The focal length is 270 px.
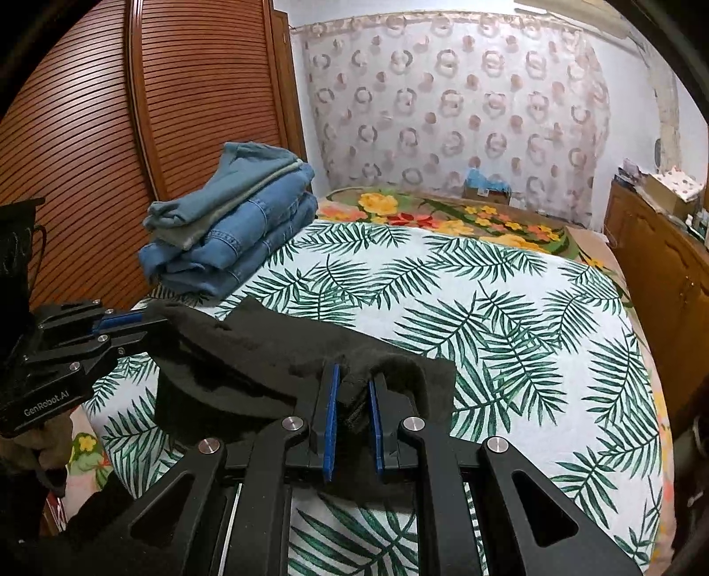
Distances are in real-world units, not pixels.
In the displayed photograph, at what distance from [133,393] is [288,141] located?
1.209 m

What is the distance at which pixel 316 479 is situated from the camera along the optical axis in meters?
0.067

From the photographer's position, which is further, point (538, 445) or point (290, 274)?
point (290, 274)

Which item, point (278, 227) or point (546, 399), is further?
point (278, 227)

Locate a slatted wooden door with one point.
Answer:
(89, 155)

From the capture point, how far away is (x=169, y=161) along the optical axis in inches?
24.06

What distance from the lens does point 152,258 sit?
1.012ft

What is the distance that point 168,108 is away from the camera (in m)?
0.531

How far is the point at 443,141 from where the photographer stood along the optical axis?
156.0 cm

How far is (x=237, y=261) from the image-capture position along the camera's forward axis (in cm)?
33.1

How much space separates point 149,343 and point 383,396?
13.2 centimetres

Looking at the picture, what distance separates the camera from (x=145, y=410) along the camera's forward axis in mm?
204

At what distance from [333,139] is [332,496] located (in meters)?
2.238

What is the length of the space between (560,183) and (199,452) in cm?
212.2

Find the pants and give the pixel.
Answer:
(266, 350)

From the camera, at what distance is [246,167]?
36.0cm

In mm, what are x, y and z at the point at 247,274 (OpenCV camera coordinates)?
(-129, -46, 344)

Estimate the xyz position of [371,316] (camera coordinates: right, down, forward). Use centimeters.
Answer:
(2.4, 0.6, 27.1)

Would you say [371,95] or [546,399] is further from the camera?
[371,95]
